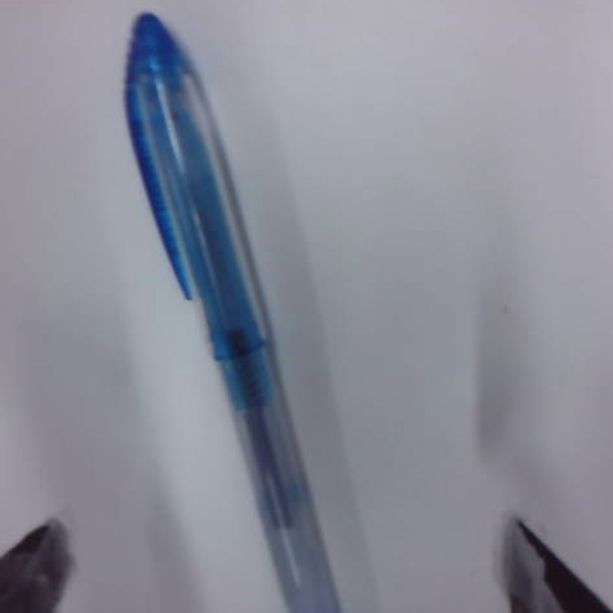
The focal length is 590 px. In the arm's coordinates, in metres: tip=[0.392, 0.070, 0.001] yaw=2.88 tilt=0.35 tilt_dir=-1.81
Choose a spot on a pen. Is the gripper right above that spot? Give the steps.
Pen: at (212, 318)
Spot straight below the gripper: (295, 425)
Offset right in the image: about -0.017 m
Offset up in the image: about 0.026 m
Image right, in the arm's axes = (cos(yaw), sin(yaw)) = (cos(2.88), sin(2.88)) = (-0.966, 0.259)
Image up, in the arm's axes = (-sin(yaw), cos(yaw)) = (-0.259, -0.966)
Move = offset right * image right + offset up * image up = -0.017 * (-0.966, 0.259) + 0.026 * (-0.259, -0.966) = (0.010, -0.030) m
New position = tip + move = (0.392, 0.070) + (0.010, -0.030) = (0.402, 0.040) m
Distance to move = sqrt(0.010^2 + (-0.030)^2) = 0.032 m
Lined up (within 0.02 m)? 0.032 >= 0.02, so no
